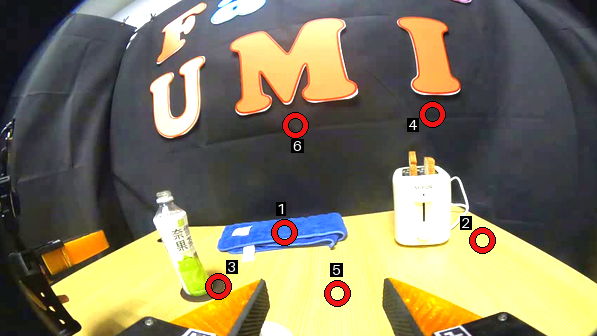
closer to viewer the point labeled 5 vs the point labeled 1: The point labeled 5.
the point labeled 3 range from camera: 15 inches.
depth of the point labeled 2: 14 inches.
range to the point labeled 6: 28 inches.
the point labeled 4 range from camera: 24 inches.
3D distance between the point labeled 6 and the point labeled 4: 18 inches.
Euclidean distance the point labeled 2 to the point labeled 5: 14 inches.
